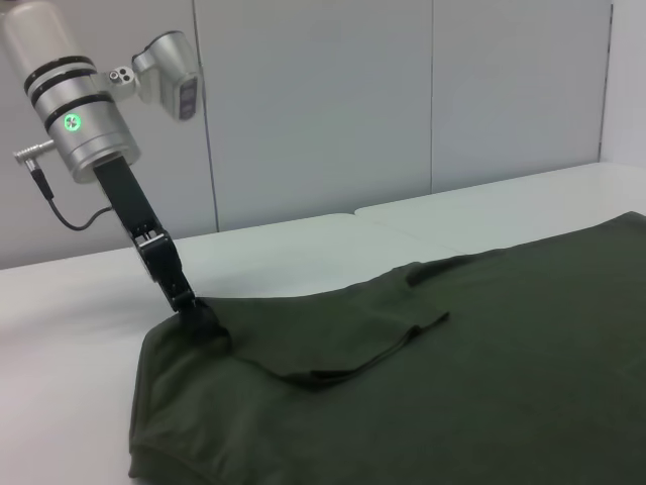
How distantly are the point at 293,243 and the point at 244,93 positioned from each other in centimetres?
23.4

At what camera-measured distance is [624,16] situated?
1.120 m

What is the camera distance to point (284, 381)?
43.5 centimetres

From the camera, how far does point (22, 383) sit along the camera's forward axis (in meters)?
0.474

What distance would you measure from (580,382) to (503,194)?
628mm

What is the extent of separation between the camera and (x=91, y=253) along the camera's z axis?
2.715 feet

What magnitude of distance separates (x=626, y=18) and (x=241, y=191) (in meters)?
0.776

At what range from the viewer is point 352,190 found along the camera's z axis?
999 mm

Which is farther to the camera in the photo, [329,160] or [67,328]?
[329,160]

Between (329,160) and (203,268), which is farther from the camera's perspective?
(329,160)

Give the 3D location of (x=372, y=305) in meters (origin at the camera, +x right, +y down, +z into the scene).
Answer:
(0.040, 0.057, 0.562)

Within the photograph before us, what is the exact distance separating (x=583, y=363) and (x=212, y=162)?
591 millimetres

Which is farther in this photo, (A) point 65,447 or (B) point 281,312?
(B) point 281,312

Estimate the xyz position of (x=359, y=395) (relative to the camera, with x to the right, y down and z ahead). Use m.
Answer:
(0.021, 0.103, 0.415)

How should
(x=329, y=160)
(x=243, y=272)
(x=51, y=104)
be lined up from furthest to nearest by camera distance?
(x=329, y=160) > (x=243, y=272) > (x=51, y=104)

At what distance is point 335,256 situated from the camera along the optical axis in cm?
74.3

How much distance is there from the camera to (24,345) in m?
0.542

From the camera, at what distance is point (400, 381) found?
1.414 ft

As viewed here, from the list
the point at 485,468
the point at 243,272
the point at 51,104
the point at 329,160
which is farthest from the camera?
the point at 329,160

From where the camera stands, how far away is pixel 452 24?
1007mm

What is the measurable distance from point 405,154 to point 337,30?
9.15 inches

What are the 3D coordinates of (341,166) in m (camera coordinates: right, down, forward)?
(0.020, -0.124, 0.976)

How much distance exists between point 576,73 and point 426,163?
13.91 inches
